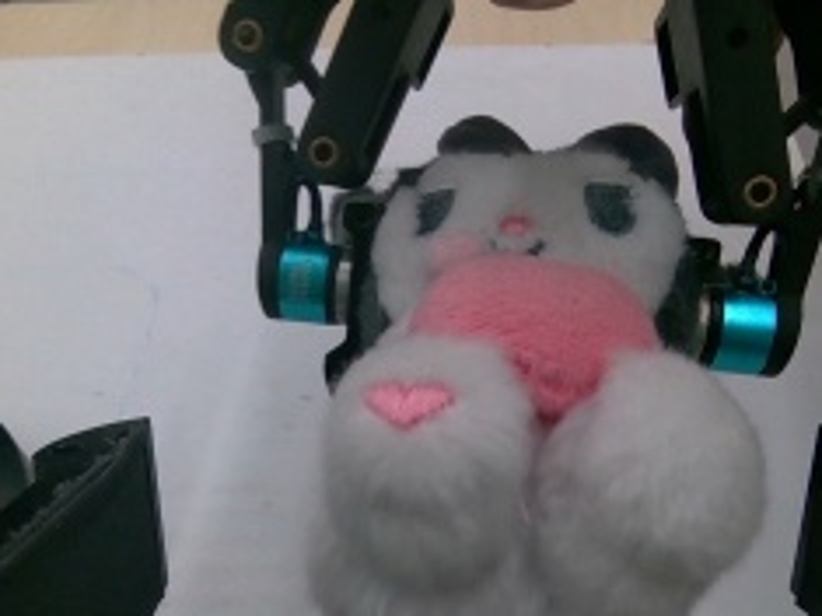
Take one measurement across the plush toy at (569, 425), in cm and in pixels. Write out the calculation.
True size ≈ 4.1 cm
Opposite edges: (330, 409), (753, 438)
Size in the image = √((753 − 330)² + (438 − 409)²) = 424 px
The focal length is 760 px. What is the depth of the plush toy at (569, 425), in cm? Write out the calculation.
Depth = focal length × true size ÷ size in the image = 760 × 4.1 ÷ 424 = 7.3 cm
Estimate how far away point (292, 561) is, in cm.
26.4
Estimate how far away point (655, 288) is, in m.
0.109
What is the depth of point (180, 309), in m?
0.339
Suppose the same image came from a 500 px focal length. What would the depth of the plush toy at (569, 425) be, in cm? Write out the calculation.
Depth = focal length × true size ÷ size in the image = 500 × 4.1 ÷ 424 = 4.8 cm
